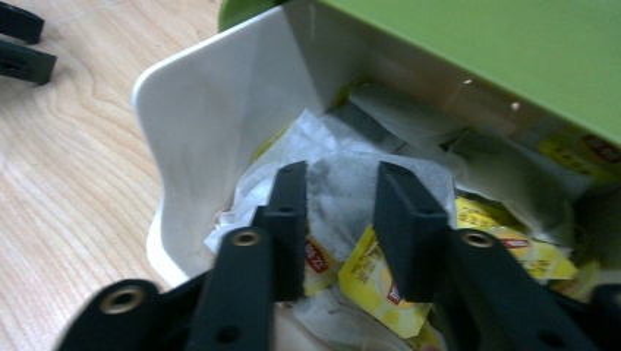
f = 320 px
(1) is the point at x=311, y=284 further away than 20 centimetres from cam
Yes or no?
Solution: No.
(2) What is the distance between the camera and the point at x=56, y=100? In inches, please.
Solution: 9.3 inches.
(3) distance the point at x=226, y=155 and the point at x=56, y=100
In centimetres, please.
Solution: 19.7 centimetres.
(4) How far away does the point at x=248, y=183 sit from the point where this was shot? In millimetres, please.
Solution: 137 millimetres.
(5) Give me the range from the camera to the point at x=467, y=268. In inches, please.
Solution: 2.4 inches.
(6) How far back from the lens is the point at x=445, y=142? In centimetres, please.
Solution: 14.7 centimetres.
